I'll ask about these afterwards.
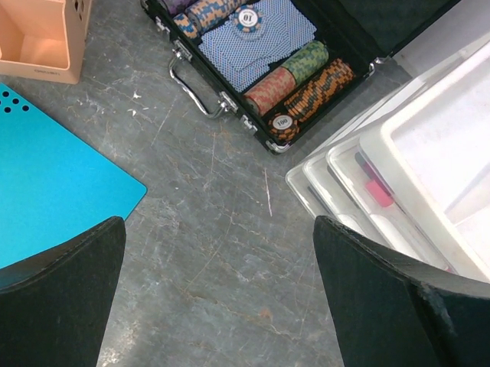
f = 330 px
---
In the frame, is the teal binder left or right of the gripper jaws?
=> left
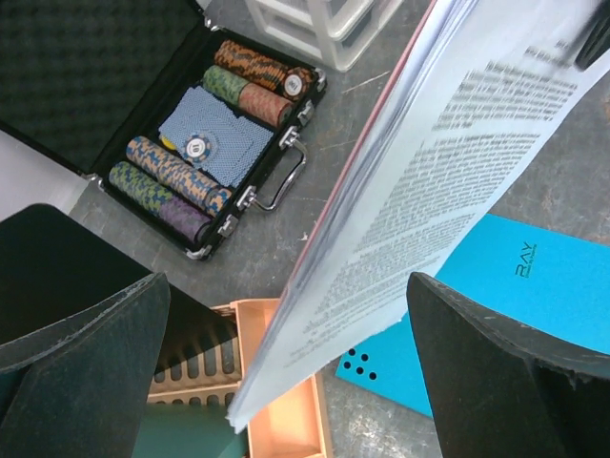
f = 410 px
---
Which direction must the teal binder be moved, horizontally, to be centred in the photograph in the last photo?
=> left
